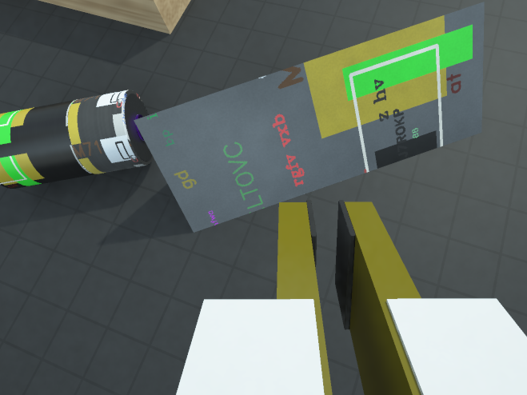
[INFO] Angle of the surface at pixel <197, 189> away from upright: 32°
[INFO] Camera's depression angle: 68°
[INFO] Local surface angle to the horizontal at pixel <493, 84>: 0°
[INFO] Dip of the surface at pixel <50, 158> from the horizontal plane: 54°
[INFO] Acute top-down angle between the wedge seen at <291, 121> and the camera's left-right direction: 17°
